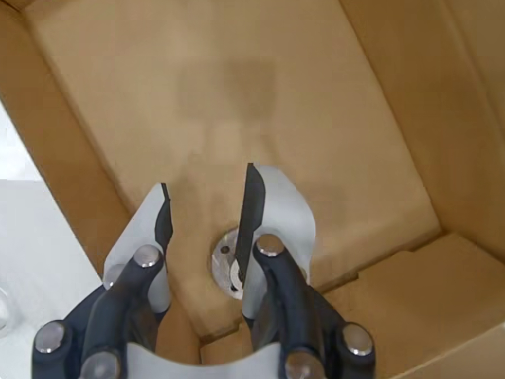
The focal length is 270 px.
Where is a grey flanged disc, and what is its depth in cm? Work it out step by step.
Location: (225, 267)
Opposite edges: (223, 236), (228, 294)
Span in the image = √((228 − 223)² + (294 − 236)²) = 58 px
Real span ≈ 4.6 cm
Depth = focal length × real span / span in the image = 270 × 4.6 / 58 = 21.4 cm
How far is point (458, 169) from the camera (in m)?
0.155
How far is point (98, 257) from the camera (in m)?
0.154
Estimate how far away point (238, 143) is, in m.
0.201
